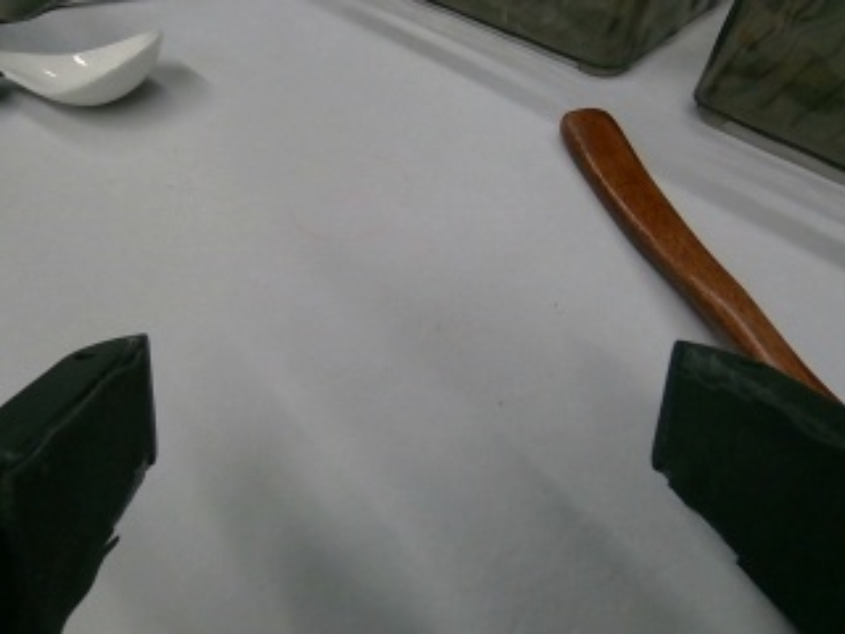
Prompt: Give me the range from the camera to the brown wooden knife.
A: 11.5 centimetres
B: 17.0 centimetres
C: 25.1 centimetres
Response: B

